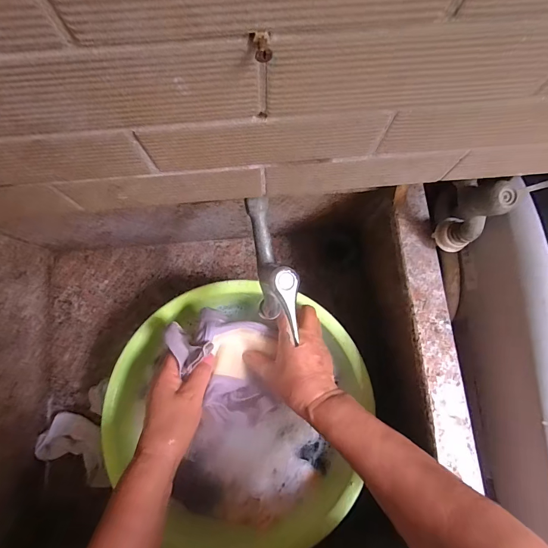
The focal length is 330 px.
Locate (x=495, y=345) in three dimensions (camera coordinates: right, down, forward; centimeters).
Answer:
(23.8, 7.7, 35.8)

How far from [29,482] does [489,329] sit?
25.96 inches

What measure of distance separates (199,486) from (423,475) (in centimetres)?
30.5

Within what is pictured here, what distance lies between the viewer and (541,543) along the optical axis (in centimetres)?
23.5

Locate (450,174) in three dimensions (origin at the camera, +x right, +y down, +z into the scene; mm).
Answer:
(145, -82, 272)

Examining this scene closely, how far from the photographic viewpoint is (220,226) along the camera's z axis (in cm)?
54.7

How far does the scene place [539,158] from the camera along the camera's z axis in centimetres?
26.2

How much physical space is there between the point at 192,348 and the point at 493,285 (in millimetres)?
339

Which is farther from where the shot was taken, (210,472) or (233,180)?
(210,472)

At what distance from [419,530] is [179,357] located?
27.7 centimetres

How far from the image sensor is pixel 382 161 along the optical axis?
24.4 cm

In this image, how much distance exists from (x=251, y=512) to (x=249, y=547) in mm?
41

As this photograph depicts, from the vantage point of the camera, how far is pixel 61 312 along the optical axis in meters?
0.594

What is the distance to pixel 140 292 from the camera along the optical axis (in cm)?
59.9

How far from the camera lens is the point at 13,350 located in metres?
0.494

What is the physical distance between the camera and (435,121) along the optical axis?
20.3 centimetres

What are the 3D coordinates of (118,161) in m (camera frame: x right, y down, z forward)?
(-0.099, -0.072, 0.211)

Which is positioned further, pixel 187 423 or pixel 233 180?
pixel 187 423

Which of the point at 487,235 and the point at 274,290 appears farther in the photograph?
the point at 487,235

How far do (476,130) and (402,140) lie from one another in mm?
48

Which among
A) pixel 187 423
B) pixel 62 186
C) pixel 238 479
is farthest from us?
pixel 238 479

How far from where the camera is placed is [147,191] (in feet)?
0.829

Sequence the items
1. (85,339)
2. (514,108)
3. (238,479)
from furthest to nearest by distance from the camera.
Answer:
(85,339), (238,479), (514,108)
